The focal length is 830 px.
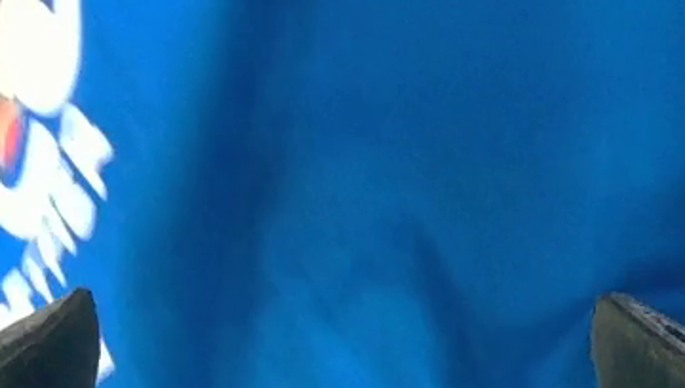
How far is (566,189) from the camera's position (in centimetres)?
14.7

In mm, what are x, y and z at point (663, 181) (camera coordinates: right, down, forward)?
(56, -2, 141)

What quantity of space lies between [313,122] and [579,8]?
0.054 metres

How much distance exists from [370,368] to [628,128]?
0.228 ft

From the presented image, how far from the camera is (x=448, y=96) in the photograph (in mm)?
152

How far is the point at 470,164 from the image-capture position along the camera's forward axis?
0.502 feet

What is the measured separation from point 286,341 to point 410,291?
1.18 inches

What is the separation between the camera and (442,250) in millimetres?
158

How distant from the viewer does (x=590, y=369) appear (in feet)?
0.496

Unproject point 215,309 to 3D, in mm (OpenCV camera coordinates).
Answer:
(-27, 25, 178)

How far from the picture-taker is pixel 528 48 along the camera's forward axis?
0.477 ft

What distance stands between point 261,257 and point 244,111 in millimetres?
30

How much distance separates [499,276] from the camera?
6.09 inches

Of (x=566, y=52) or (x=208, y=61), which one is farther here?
(x=208, y=61)

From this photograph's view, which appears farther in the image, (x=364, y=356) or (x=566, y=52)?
(x=364, y=356)

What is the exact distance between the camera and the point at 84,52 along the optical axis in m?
0.179

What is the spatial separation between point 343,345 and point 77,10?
0.299 ft

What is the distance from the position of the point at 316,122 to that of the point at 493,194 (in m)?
0.037

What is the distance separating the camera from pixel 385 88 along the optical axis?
0.512 feet

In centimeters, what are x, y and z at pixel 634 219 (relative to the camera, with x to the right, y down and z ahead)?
(5.2, 0.5, 14.4)
